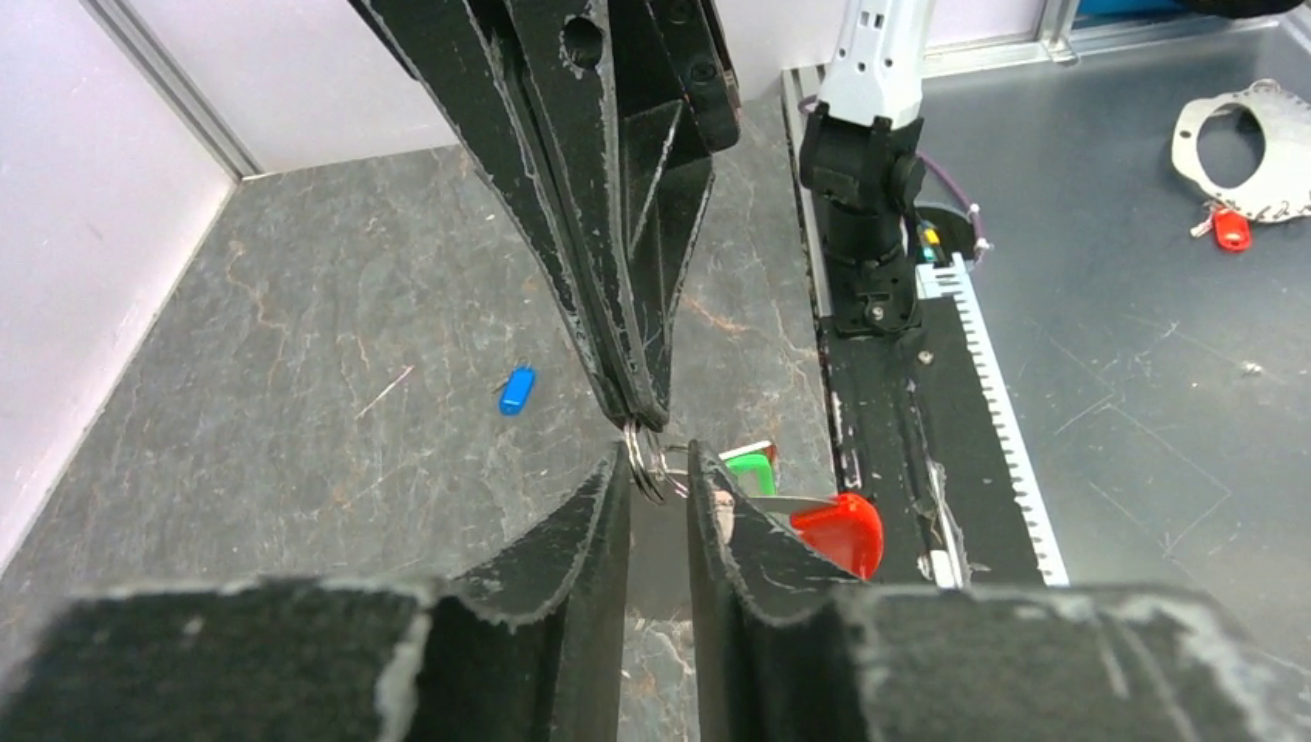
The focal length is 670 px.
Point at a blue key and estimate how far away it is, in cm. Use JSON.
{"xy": [521, 379], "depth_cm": 58.3}
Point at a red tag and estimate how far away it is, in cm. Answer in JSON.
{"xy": [1226, 220], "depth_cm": 54.5}
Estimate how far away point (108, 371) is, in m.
0.68
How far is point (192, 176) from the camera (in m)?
0.83
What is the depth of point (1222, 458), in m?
0.44
